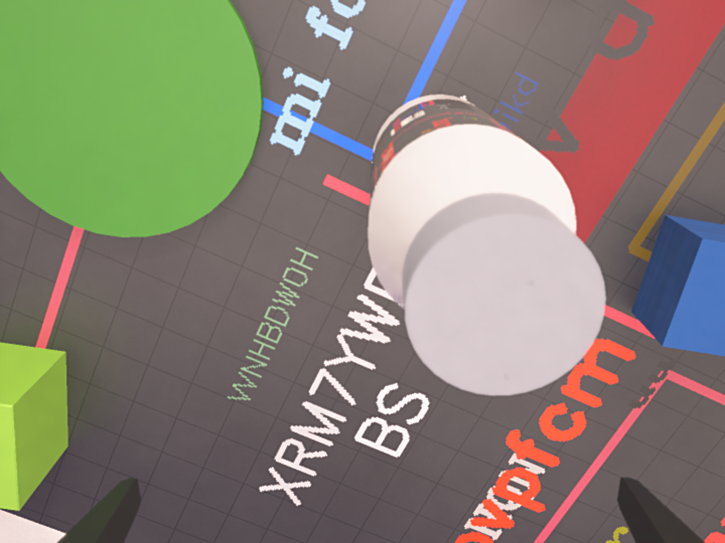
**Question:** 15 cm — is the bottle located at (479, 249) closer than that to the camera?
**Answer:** yes

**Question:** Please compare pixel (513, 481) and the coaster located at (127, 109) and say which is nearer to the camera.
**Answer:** the coaster located at (127, 109)

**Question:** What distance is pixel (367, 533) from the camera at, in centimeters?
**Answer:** 26.0 cm

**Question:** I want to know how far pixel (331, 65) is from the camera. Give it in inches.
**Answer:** 7.7 in

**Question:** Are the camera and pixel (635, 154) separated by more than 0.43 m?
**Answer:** no

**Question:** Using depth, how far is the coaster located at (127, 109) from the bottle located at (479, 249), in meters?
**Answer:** 0.148 m

